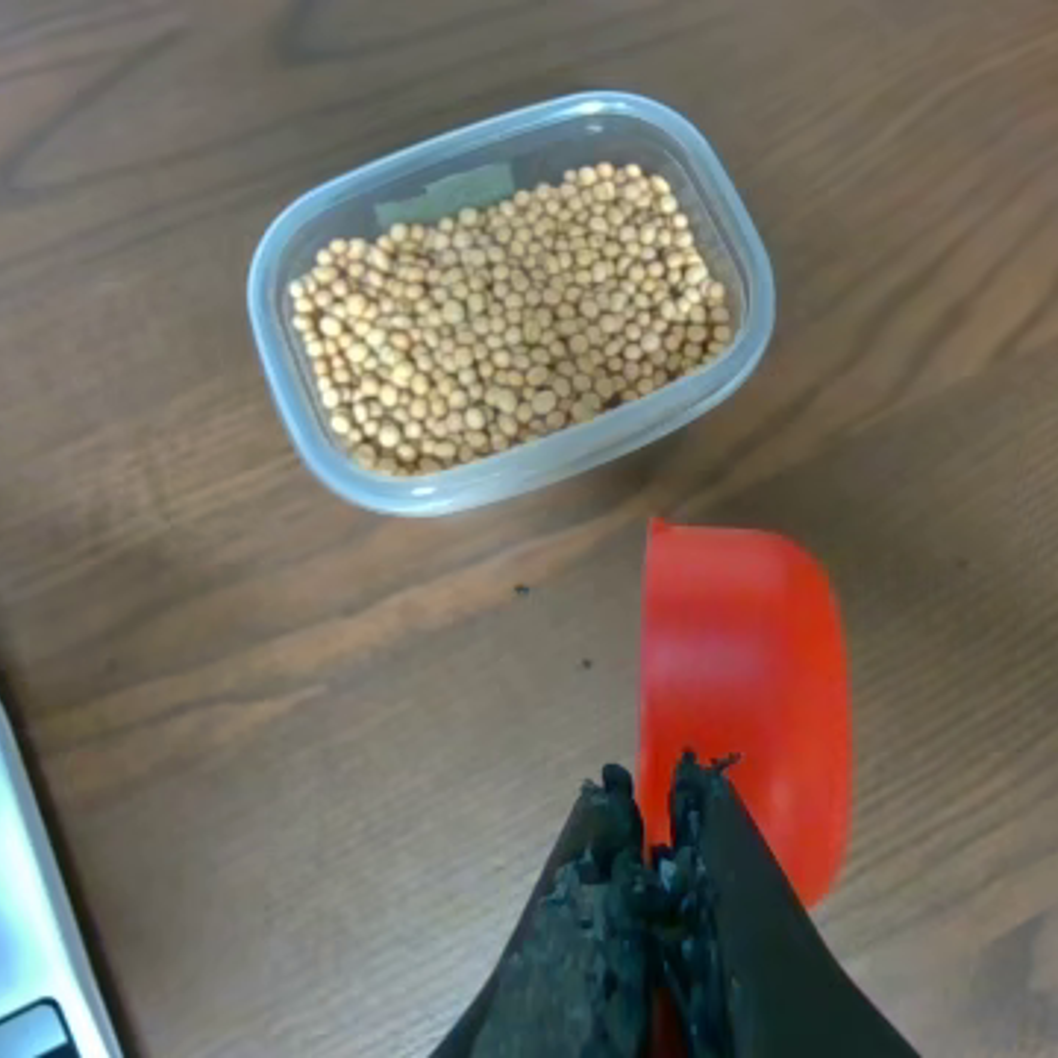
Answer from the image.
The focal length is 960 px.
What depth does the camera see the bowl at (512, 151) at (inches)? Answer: 12.7 inches
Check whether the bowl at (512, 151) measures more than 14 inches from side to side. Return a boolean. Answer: false
